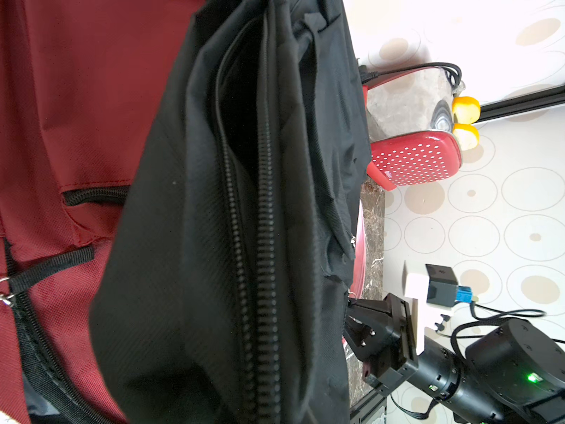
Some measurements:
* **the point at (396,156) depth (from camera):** 0.56 meters
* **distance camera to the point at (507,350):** 0.25 meters
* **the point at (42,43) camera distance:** 0.13 meters
